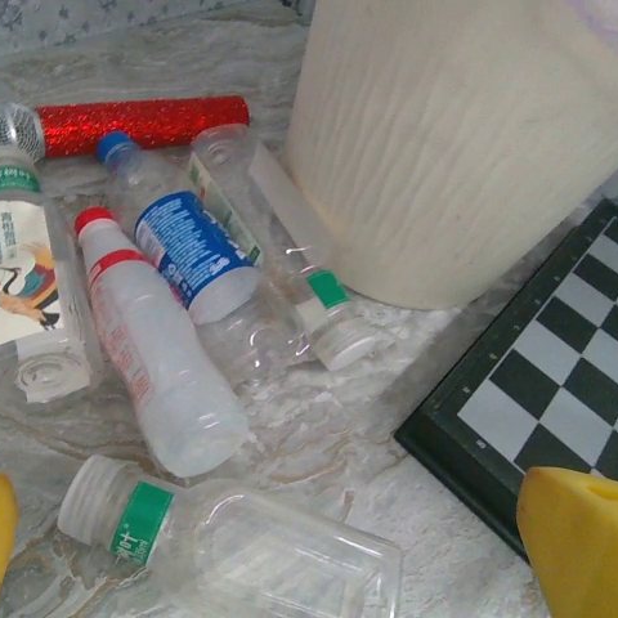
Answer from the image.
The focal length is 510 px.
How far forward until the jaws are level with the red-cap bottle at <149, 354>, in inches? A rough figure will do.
Approximately 7 inches.
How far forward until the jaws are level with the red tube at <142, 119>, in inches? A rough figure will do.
Approximately 15 inches.
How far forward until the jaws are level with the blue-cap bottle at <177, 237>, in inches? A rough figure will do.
Approximately 10 inches.
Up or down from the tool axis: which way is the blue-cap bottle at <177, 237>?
For pointing at the blue-cap bottle at <177, 237>, the required vertical shift in the gripper's own frame is down.
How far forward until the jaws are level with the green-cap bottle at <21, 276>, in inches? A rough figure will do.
Approximately 8 inches.
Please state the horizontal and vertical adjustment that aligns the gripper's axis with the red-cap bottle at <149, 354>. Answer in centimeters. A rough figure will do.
The in-plane displacement from the gripper axis to the red-cap bottle at <149, 354> amounts to 6 centimeters left and 7 centimeters down.
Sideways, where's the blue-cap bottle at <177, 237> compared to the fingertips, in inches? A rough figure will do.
2 inches left, roughly.
